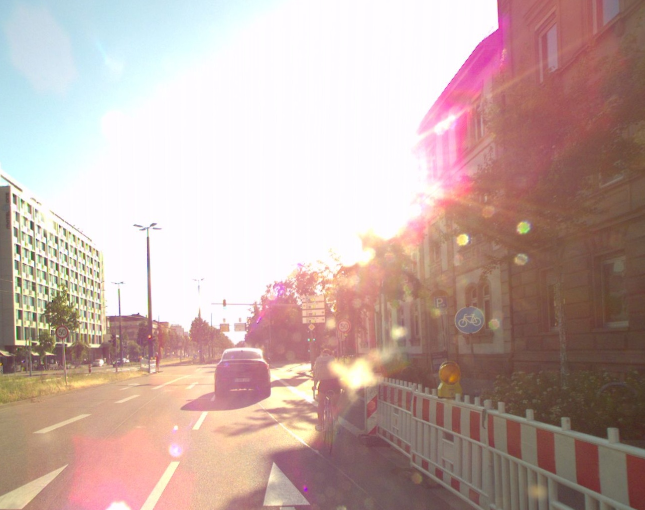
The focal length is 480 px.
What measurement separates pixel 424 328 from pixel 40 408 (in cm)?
1952

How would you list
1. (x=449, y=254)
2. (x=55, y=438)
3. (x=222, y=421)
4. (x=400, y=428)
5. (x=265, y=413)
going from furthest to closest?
1. (x=449, y=254)
2. (x=265, y=413)
3. (x=222, y=421)
4. (x=55, y=438)
5. (x=400, y=428)

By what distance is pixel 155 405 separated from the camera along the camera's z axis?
1337 centimetres

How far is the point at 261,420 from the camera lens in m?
10.4

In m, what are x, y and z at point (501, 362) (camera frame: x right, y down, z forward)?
(6.47, 4.02, 18.99)

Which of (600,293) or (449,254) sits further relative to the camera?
(449,254)

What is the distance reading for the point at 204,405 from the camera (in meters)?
13.3

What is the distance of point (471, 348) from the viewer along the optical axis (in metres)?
21.5

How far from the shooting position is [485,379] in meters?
19.4

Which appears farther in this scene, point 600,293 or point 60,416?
point 600,293

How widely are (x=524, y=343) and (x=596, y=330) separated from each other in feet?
11.2

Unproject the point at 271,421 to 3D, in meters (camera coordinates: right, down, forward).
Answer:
(-1.15, 3.62, 10.26)

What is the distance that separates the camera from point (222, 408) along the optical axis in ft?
41.3

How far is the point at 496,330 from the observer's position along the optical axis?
19581 mm

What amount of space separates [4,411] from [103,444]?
6.91 meters

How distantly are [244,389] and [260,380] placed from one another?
1134mm

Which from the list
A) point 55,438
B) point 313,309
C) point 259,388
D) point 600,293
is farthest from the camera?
point 313,309

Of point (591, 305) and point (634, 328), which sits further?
point (591, 305)

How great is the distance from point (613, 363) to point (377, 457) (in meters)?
9.46

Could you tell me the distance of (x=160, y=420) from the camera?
1028cm

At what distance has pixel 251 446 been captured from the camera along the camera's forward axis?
23.8ft

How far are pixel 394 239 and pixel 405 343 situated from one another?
1057 centimetres

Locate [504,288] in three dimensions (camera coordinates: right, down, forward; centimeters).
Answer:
(634, 135, 1893)
